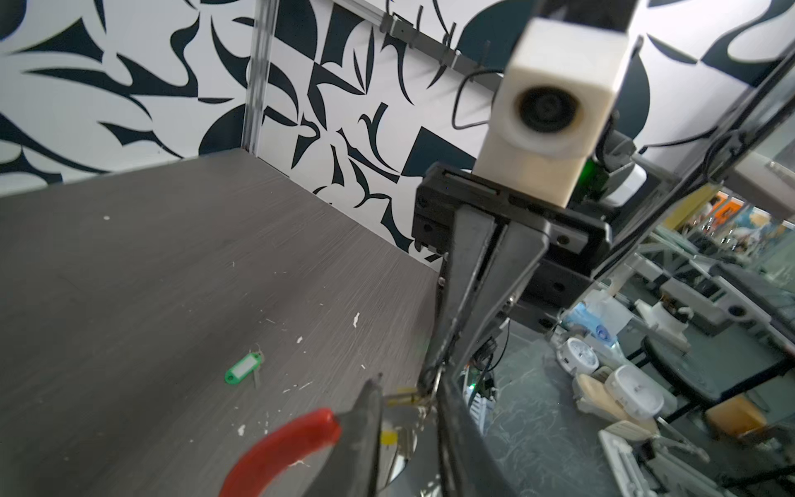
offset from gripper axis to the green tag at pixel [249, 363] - Left: 22.4 centimeters, then down: 24.2 centimeters
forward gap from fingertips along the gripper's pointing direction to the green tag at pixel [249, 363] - 22.2 centimeters
